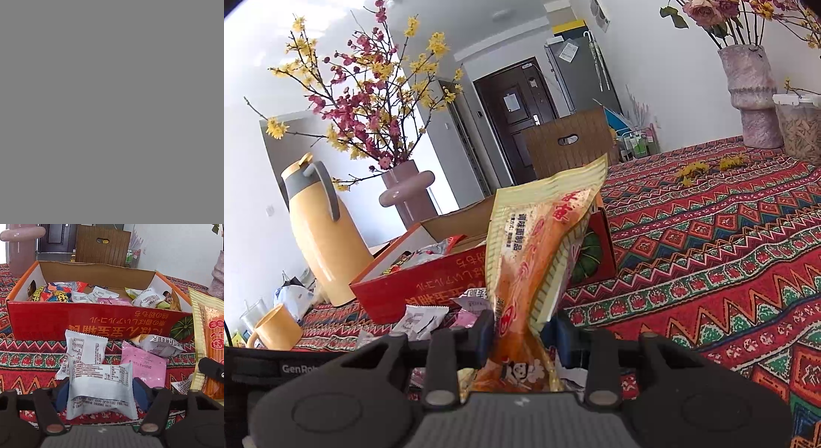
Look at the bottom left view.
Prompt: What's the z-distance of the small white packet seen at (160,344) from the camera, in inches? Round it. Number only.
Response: 8

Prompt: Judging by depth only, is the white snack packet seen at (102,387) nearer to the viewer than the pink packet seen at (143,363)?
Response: yes

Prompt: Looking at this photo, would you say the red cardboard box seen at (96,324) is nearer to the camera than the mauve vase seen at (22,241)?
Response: yes

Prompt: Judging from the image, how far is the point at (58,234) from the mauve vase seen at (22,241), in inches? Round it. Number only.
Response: 172

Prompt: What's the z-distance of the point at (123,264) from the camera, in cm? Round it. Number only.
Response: 116

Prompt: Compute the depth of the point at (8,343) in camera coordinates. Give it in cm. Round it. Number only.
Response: 21

